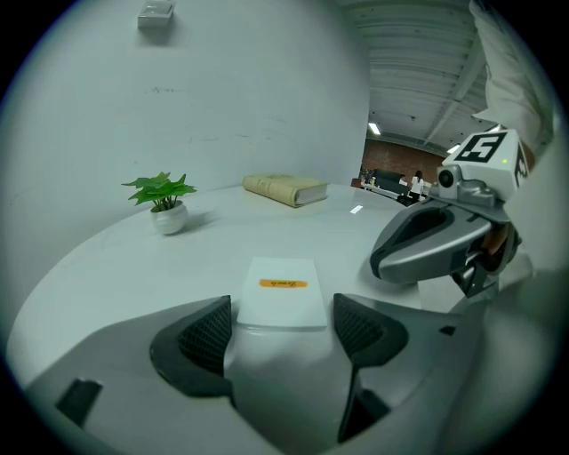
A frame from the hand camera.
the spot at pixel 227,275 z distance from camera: 134 millimeters
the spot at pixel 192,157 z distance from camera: 329 millimeters
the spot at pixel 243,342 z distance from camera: 80 millimeters
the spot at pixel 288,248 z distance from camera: 182 millimeters
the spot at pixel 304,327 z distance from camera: 87 millimeters
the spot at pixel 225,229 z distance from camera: 213 millimeters
